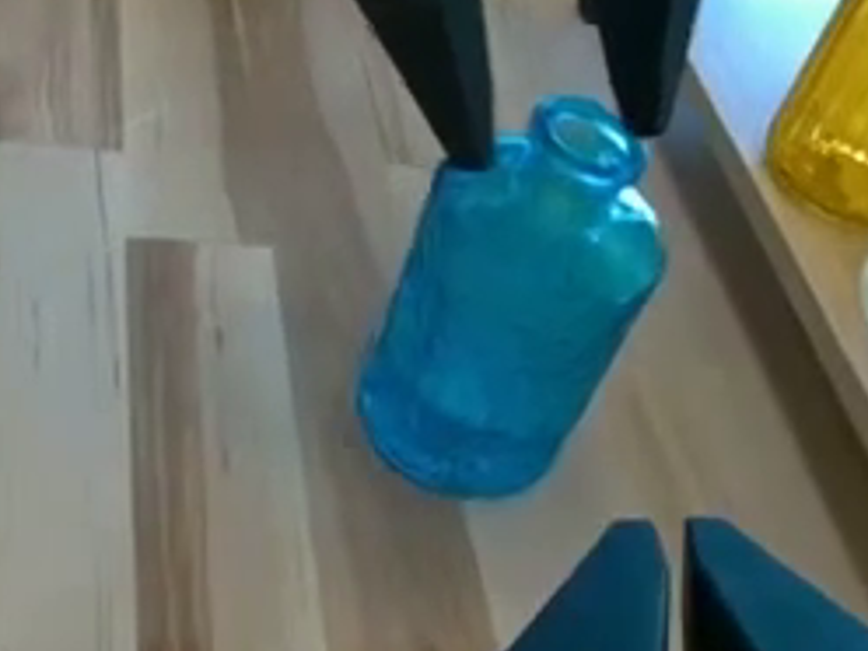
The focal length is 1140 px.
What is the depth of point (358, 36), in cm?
45.8
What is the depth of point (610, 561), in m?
0.093
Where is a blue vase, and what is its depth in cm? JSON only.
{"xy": [537, 253], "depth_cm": 26.8}
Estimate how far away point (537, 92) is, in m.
0.475
